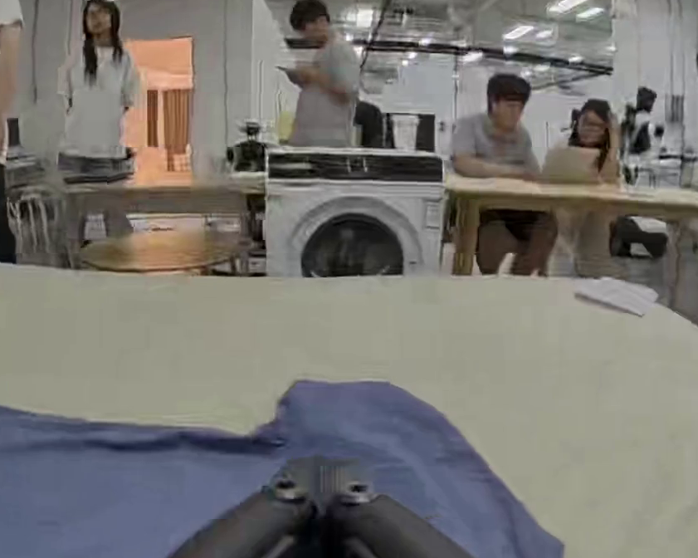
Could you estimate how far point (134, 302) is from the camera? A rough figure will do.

0.86 m

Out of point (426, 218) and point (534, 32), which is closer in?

Point (426, 218)

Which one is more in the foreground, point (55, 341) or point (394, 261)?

Point (55, 341)

